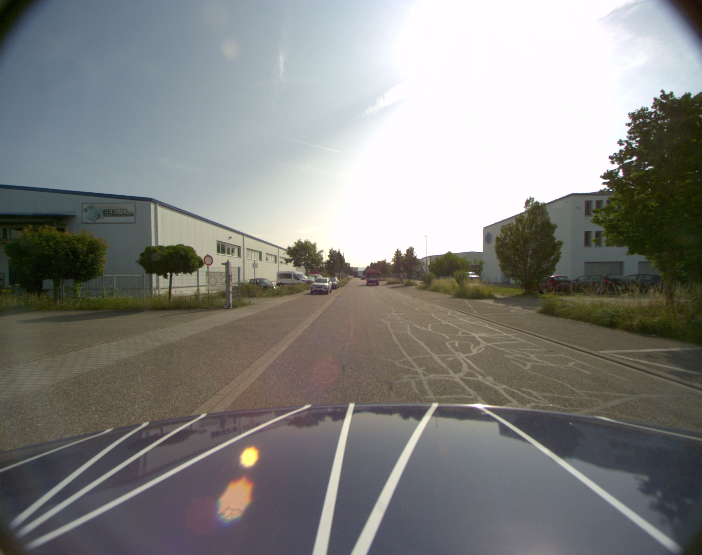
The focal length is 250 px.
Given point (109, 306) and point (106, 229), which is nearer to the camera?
point (109, 306)

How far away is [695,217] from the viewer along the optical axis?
5.28 m

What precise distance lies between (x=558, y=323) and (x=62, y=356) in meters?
13.6

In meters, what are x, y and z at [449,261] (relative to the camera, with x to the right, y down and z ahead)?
(18.22, -3.60, 46.41)

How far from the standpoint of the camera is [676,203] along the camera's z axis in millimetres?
6844

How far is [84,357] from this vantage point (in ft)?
16.6

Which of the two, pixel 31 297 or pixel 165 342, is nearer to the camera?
pixel 165 342

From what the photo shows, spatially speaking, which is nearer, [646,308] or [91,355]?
[91,355]

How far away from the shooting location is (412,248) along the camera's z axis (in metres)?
38.3

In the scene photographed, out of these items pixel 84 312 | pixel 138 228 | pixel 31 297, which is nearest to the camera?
pixel 84 312

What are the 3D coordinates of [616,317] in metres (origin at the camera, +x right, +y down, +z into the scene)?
(7.81, 1.11, 7.30)

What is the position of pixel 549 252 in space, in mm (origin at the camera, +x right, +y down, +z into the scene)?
(12925, -1823, 16206)

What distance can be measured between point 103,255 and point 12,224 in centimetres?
999

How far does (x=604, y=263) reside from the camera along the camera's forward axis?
81.5ft

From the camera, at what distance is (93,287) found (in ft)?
63.0

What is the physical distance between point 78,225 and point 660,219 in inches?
1248

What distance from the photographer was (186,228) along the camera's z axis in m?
22.9

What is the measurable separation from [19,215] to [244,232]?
1863cm

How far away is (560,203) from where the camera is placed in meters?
26.1

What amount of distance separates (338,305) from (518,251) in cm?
1283

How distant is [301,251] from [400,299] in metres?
25.1

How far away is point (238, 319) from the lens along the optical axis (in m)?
9.74

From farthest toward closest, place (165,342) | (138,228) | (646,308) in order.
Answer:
(138,228), (646,308), (165,342)
